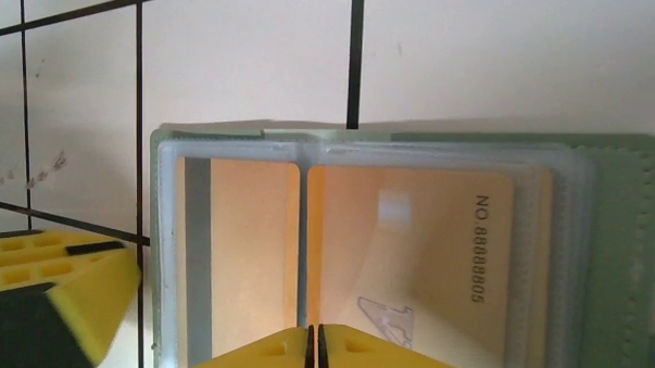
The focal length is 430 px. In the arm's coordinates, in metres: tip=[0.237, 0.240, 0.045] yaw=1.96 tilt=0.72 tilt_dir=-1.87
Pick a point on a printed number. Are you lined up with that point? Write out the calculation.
Printed number: at (479, 259)
Spot straight below the gripper: (375, 312)
Error right in the picture ≈ 0.027 m
Error up in the picture ≈ 0.017 m
Picture right, in the arm's axes = (cos(yaw), sin(yaw)) = (cos(1.96), sin(1.96)) = (-0.379, 0.925)
Picture up, in the arm's axes = (-sin(yaw), cos(yaw)) = (-0.925, -0.379)
Move = error right × picture right + error up × picture up = 0.027 × (-0.379, 0.925) + 0.017 × (-0.925, -0.379) = (-0.026, 0.019) m
Target = tip + move = (0.237, 0.240) + (-0.026, 0.019) = (0.211, 0.259) m
Length of the move = √((-0.026)² + 0.019²) = 0.032 m
Lined up (within 0.02 m)? 0.032 ≥ 0.02, so no
